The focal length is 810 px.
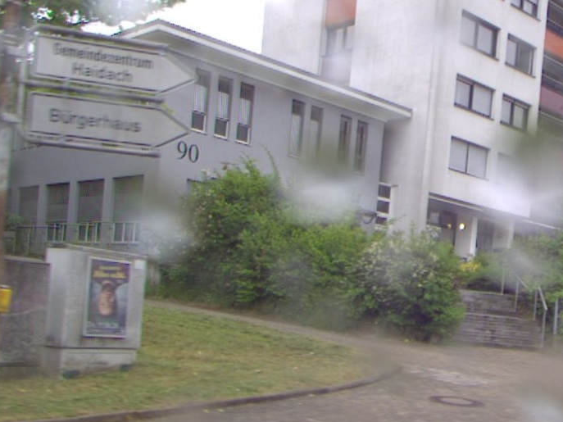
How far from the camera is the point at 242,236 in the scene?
2255 centimetres

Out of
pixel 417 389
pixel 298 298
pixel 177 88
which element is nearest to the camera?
pixel 177 88

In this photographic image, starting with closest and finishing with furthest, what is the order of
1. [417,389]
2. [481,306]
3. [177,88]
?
[177,88]
[417,389]
[481,306]

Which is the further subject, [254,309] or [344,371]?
[254,309]

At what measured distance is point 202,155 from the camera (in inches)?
1169

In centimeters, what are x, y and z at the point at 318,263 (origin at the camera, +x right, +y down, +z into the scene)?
(94, 129, 2130)

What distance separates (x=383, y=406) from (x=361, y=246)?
33.9ft

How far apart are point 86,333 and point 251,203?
1387 centimetres

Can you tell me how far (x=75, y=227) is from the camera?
29450 mm

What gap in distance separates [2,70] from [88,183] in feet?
87.5

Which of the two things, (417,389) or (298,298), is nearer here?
(417,389)

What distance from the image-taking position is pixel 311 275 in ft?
70.3

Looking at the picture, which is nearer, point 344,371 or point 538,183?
point 344,371

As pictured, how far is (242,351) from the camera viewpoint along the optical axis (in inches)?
516

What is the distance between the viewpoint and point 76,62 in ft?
23.7

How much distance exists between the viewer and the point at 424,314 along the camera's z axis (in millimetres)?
18603

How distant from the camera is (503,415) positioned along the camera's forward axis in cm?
995

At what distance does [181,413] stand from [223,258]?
14.7 metres

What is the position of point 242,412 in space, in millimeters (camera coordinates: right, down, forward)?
(-444, 2138, 9111)

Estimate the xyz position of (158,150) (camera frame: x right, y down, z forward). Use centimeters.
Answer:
(-95, -45, 710)

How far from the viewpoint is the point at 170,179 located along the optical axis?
29.0 meters

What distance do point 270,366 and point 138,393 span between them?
10.4 feet

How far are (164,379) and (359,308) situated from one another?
9.90 meters
